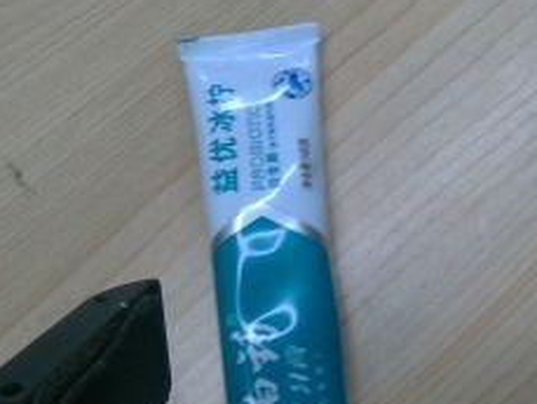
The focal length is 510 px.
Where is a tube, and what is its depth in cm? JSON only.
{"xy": [270, 294], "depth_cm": 13.7}
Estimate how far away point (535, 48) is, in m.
0.162
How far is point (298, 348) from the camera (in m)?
0.134
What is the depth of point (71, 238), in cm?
17.0
